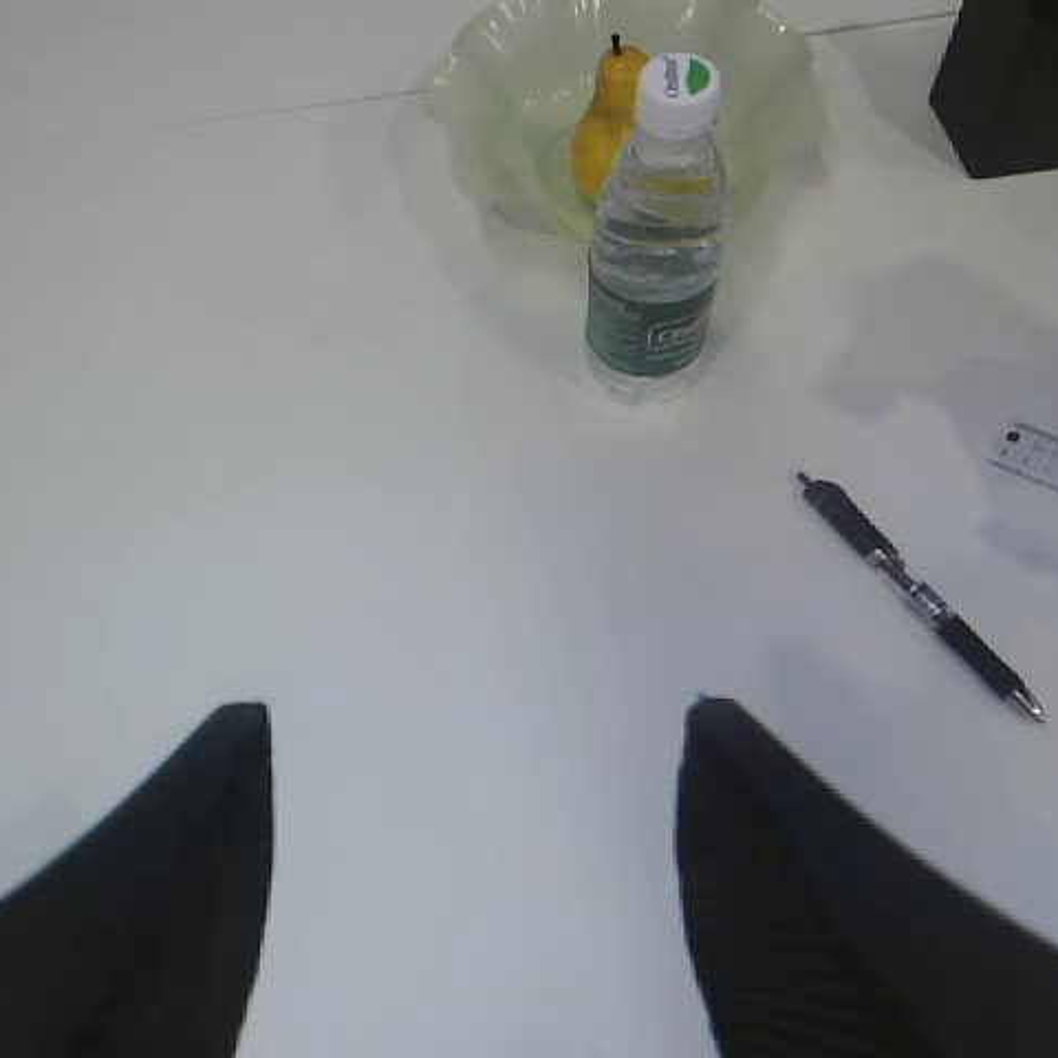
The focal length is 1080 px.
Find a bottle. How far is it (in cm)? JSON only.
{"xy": [664, 203], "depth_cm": 44.9}
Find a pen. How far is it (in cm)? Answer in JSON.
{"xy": [827, 497], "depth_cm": 51.0}
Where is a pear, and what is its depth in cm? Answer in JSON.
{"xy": [607, 126], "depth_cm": 58.2}
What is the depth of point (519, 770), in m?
0.46
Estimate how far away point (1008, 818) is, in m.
0.44
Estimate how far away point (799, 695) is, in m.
0.47
